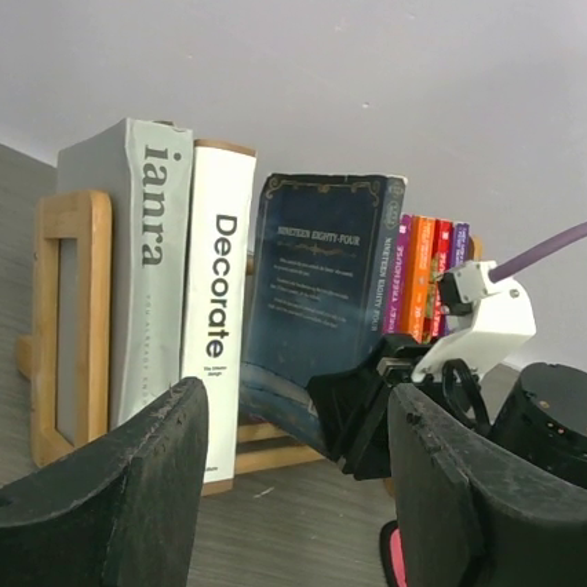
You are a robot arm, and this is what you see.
Q1. The purple book near (458, 243) is to the right of the end effector, true? Answer yes or no.
A1. Yes.

Q2. The purple book near (458, 243): how far in front of the fingers, along the direction the hand points, in centimetres? Say it as you would aloud.
A2. Thirty-one centimetres.

